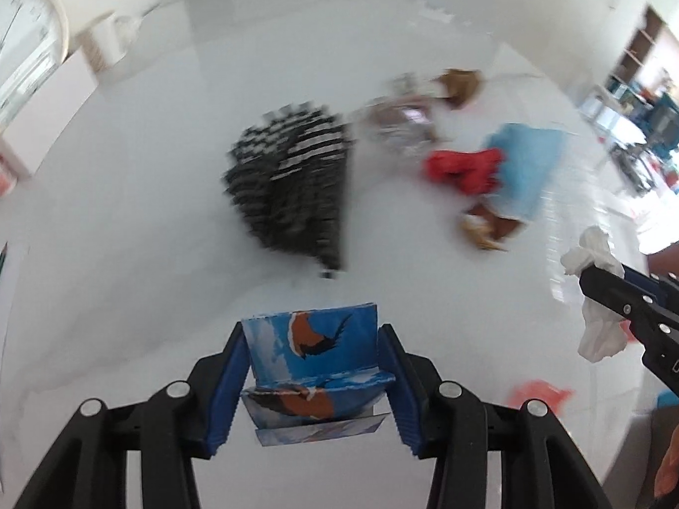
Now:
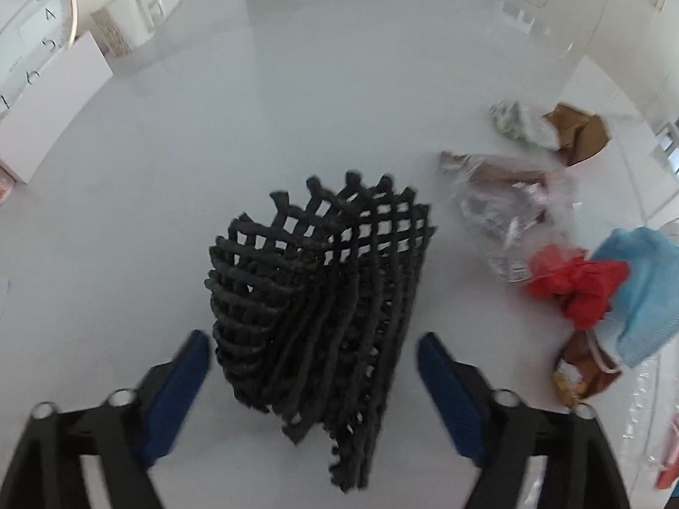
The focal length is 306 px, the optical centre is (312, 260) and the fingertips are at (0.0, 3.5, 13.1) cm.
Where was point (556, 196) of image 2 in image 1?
[436, 118]
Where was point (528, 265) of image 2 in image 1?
[423, 160]
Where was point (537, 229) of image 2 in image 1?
[428, 145]
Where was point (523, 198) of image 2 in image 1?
[410, 121]
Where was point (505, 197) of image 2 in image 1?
[402, 126]
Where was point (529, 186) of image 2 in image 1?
[412, 110]
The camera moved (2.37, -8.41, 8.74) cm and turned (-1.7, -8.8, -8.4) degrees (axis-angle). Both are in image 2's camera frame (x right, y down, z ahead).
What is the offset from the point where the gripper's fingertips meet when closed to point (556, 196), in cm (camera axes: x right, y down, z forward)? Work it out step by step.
In image 1: (436, 118)
Lens distortion: too large to triangulate
Estimated depth: about 14.9 cm
Right of the camera: about 16.0 cm
Down from the camera: about -4.2 cm
From the fingertips = (right, down, depth) - fingertips = (16.0, -4.2, 14.9) - (0.0, 3.5, 13.1) = (16.0, -7.7, 1.8) cm
Between the fingers? no
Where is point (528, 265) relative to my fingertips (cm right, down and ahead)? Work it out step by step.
In image 1: (423, 160)
Lens distortion: too large to triangulate
Estimated depth: about 15.1 cm
Right of the camera: about 13.1 cm
Down from the camera: about 0.3 cm
From the fingertips = (right, down, depth) - fingertips = (13.1, 0.3, 15.1) - (0.0, 3.5, 13.1) = (13.1, -3.2, 2.0) cm
Between the fingers? no
